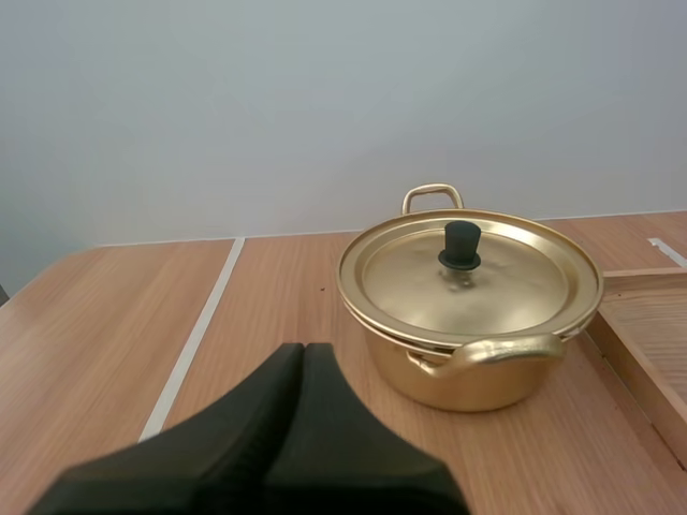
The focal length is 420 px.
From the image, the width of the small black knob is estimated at 0.8in.
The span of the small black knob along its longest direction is 1.3in.
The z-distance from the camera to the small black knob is 10.5in.
